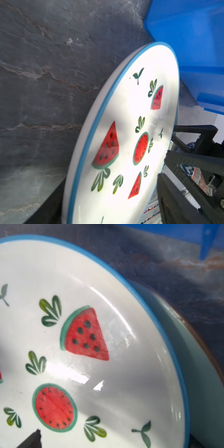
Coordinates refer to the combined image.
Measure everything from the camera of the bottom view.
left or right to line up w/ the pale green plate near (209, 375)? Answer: Right.
